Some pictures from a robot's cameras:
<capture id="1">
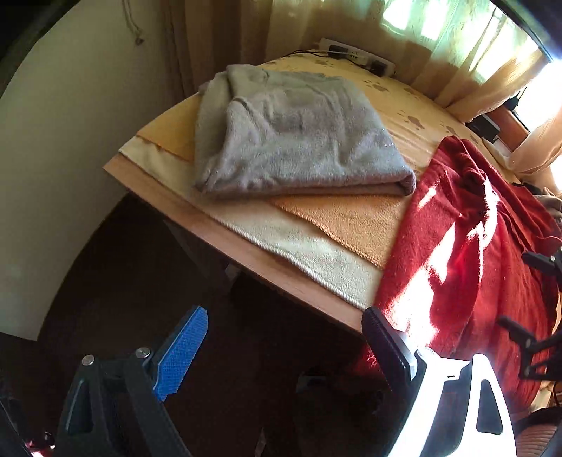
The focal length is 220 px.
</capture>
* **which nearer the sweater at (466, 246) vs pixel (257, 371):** the sweater at (466, 246)
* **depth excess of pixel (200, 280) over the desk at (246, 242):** 65.8 cm
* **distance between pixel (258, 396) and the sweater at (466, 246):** 81.4 cm
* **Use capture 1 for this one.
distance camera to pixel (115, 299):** 73.7 cm
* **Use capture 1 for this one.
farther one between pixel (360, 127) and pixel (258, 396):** pixel (258, 396)
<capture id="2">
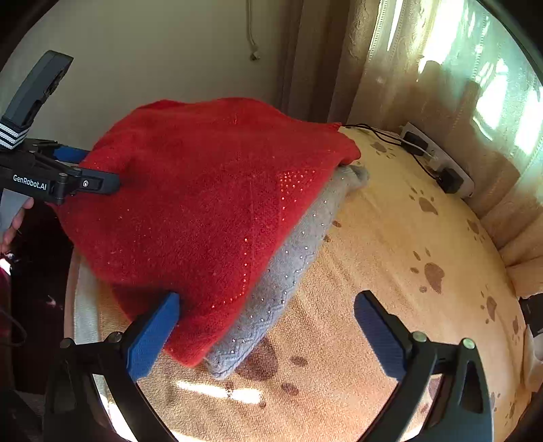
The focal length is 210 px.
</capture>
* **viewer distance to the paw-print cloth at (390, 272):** 19.3 cm
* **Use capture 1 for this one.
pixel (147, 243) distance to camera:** 86.8 cm
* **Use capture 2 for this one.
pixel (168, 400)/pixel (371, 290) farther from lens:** pixel (371, 290)
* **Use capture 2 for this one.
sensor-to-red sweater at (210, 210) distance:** 12.6 cm
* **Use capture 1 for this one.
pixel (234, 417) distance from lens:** 63.1 cm
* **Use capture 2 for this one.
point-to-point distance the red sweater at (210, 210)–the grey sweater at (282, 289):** 7.3 cm
